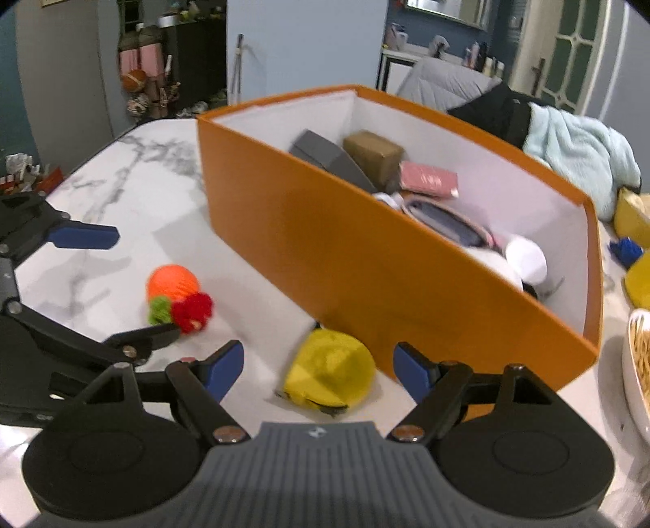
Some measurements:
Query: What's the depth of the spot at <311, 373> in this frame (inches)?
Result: Maybe 6.9 in.
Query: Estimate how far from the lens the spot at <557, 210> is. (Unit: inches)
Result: The depth is 8.9 in.
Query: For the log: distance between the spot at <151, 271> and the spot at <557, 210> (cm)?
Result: Looks like 38.8 cm.
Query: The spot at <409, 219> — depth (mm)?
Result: Roughly 123 mm from the viewpoint.
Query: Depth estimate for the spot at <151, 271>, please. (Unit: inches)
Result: 9.6 in.
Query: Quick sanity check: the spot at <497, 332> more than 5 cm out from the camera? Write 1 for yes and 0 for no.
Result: 1
